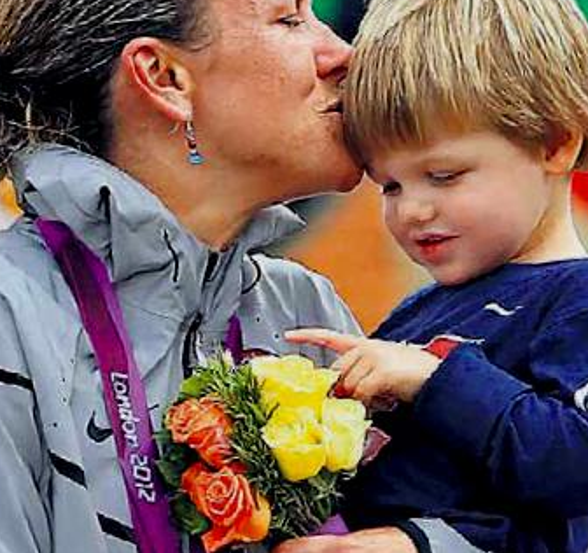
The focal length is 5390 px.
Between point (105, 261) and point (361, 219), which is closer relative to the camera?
point (105, 261)

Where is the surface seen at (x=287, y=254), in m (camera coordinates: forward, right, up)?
(11.55, -0.01, 0.05)

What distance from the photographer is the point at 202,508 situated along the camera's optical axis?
437 centimetres

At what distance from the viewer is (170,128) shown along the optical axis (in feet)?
15.4

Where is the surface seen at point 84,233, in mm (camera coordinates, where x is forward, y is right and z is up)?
(4568, -177, 36)

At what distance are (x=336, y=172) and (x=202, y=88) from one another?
0.15m

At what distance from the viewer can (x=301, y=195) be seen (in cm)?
481

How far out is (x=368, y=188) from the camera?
1270cm

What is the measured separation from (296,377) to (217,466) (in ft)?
0.61

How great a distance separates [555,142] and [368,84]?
0.19m

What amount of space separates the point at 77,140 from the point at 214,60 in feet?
0.46

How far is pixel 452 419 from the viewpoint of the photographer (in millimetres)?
4519

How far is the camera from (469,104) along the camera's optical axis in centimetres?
468

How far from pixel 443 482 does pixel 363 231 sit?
9.25 meters

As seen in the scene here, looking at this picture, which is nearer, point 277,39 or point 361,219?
point 277,39

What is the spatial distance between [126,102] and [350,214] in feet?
29.7

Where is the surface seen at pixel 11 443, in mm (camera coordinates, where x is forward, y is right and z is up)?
(4337, -228, -135)

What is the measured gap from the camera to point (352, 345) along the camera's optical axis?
15.3 feet

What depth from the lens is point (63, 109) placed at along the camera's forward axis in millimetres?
4711

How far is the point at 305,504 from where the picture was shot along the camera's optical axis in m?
4.54

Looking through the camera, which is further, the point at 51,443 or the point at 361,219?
the point at 361,219
